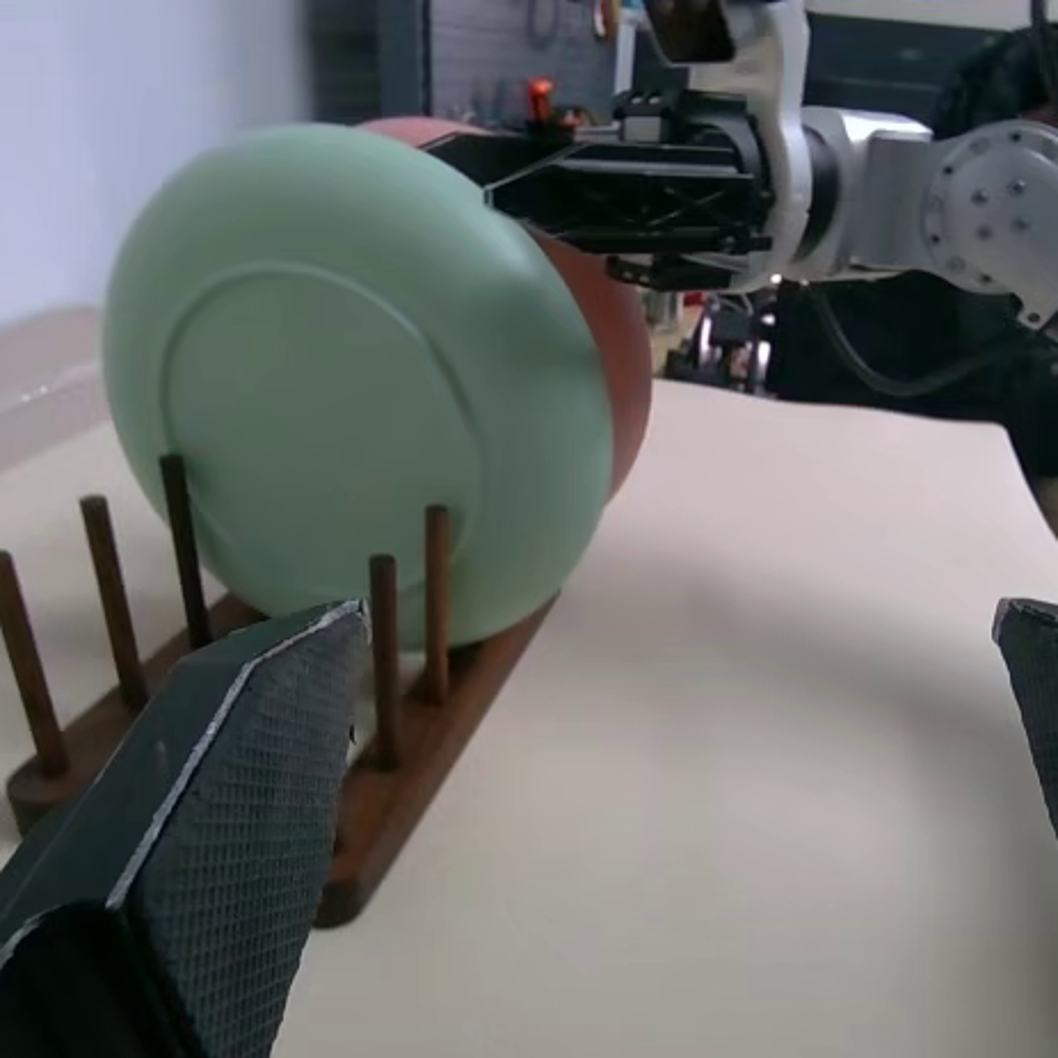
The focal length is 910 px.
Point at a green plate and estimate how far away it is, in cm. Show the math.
Location: (355, 348)
Edges: (178, 174), (538, 603)
Size in the image = √((538 - 178)² + (603 - 174)²) = 560 px
Real size ≈ 18.1 cm
Distance from the camera = focal length · real size / size in the image = 910 · 18.1 / 560 = 29.4 cm
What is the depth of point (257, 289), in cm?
27.8
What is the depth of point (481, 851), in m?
0.288
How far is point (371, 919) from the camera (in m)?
0.261
